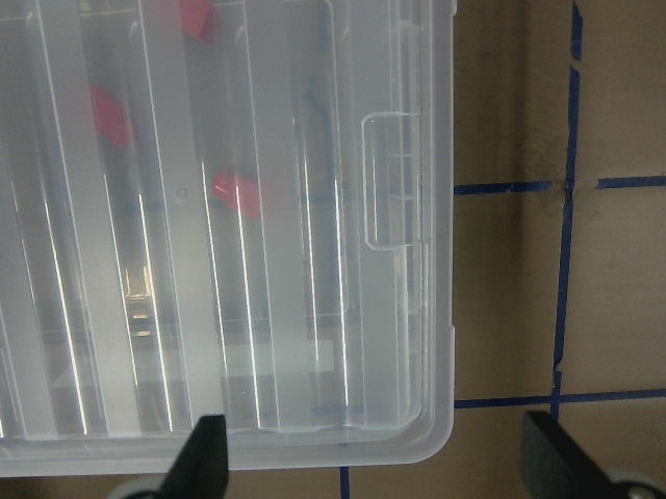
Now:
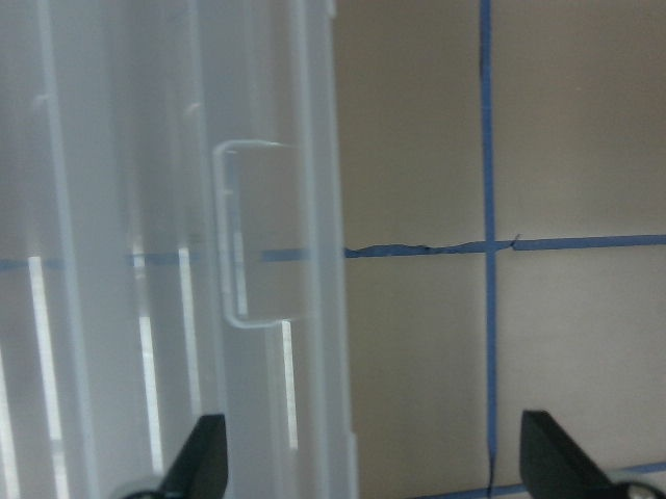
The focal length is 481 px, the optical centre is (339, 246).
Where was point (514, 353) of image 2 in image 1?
out of view
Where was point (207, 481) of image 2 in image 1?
on the gripper
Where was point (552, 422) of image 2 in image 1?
on the gripper
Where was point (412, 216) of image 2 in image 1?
out of view
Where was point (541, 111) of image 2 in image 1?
out of view
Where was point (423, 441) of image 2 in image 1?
out of view
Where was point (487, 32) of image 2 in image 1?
out of view
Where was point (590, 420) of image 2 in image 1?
out of view
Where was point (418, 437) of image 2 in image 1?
out of view
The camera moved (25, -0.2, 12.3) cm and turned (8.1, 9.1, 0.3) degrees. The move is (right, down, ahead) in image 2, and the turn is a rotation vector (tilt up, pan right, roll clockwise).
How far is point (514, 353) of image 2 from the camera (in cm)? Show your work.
Match in image 1: out of view, so can't triangulate
Depth ≈ 45.3 cm
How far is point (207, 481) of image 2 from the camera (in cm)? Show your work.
Match in image 1: it moves with the camera, so can't triangulate
Depth ≈ 12.4 cm
